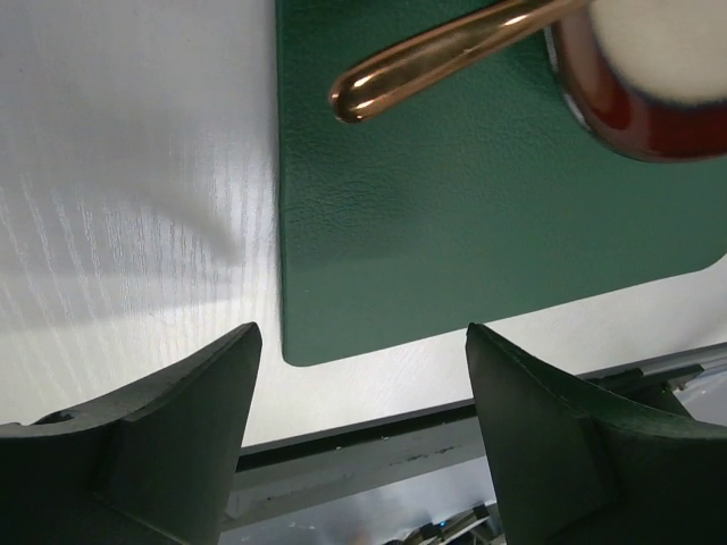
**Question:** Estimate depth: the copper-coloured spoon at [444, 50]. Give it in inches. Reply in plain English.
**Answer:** From the look of it, the copper-coloured spoon at [444, 50] is 3.5 inches from the camera.

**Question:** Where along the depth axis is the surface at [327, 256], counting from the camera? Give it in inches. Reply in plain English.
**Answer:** From where the picture was taken, the surface at [327, 256] is about 6.2 inches away.

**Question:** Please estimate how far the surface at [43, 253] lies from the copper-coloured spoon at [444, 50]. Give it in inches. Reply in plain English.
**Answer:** The direct distance between the surface at [43, 253] and the copper-coloured spoon at [444, 50] works out to 4.4 inches.

